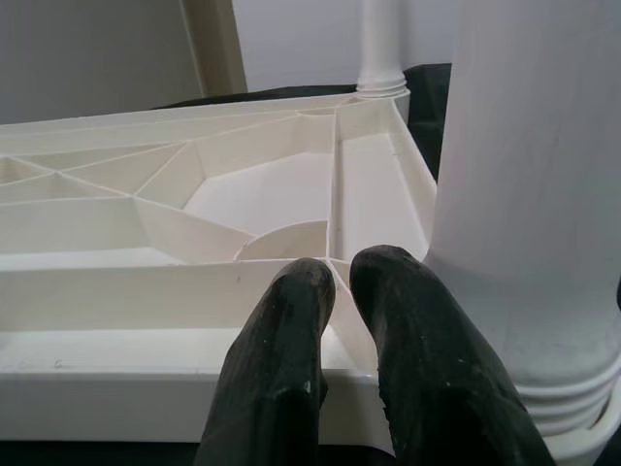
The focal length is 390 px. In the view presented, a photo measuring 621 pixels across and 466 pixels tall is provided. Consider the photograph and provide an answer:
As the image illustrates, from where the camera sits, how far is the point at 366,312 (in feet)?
0.289

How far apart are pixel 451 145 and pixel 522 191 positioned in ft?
0.058

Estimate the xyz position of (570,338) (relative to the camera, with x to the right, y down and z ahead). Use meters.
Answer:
(0.057, 0.025, 0.087)

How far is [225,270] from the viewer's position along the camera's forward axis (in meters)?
0.131

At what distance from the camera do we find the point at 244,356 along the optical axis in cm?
6.5

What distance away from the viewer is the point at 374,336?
84 mm

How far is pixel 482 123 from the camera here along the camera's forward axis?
7.8 cm

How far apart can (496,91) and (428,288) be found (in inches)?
1.56

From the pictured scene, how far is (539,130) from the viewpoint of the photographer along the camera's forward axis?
0.072 metres

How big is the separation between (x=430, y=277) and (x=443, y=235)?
25 millimetres

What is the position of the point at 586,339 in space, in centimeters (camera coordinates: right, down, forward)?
(6.1, 2.5, 8.6)

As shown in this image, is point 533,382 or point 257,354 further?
point 533,382

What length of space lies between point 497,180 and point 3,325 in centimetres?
17.3

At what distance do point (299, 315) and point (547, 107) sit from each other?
58 millimetres

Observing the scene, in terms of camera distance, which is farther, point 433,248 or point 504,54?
point 433,248

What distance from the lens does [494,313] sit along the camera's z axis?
9.1 cm

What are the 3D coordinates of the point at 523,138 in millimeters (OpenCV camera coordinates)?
(40, -17, 74)

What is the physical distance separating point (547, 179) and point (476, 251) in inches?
0.84

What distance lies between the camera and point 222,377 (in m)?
0.067

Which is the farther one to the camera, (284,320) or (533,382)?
(533,382)

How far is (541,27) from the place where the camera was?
0.068m
